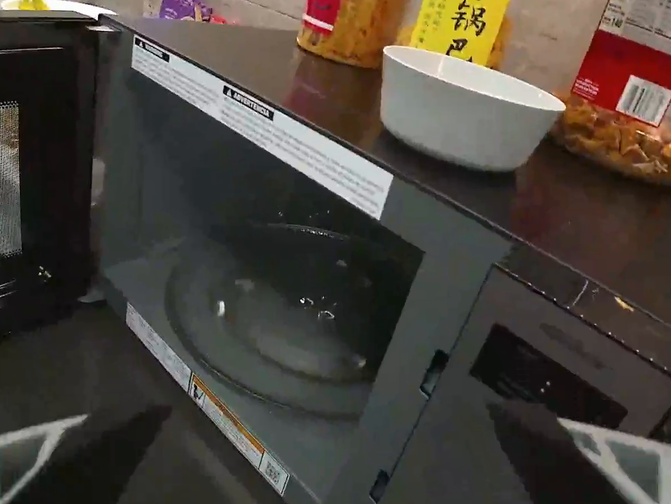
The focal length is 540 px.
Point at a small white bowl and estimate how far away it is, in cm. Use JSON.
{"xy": [469, 114], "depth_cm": 29.0}
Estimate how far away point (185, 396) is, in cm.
51.7
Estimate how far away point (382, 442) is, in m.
0.342
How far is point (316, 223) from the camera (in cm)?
78.3
